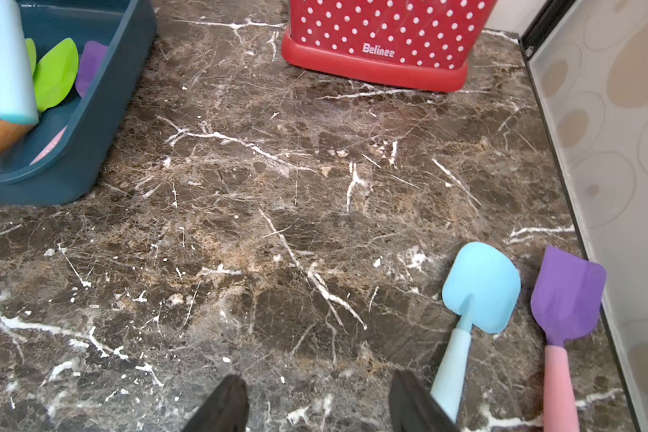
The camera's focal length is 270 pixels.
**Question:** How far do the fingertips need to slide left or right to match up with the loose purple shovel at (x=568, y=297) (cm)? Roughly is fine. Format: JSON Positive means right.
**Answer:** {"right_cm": 26}

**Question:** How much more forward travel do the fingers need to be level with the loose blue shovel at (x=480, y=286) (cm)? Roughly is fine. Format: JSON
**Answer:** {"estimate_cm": 17}

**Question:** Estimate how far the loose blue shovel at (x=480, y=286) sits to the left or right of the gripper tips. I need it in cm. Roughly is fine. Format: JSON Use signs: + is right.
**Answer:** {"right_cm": 17}

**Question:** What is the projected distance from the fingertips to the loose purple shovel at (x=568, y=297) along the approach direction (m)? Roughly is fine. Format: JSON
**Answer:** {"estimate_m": 0.17}

